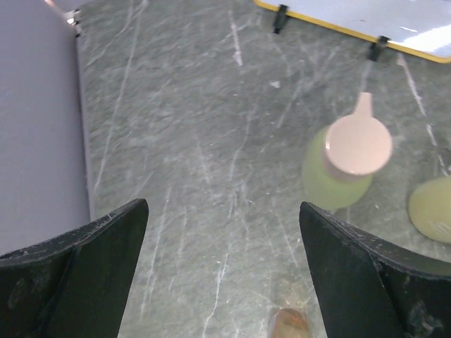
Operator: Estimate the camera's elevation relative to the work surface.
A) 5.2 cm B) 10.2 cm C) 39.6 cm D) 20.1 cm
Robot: C) 39.6 cm
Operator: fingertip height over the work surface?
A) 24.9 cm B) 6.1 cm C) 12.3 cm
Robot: A) 24.9 cm
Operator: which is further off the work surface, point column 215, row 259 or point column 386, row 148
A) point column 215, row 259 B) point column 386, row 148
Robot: B) point column 386, row 148
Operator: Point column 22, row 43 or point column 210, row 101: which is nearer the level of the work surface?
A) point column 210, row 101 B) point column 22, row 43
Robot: A) point column 210, row 101
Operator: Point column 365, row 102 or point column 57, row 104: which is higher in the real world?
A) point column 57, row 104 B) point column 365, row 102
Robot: B) point column 365, row 102
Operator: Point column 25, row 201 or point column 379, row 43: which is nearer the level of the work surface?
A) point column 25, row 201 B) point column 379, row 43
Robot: B) point column 379, row 43
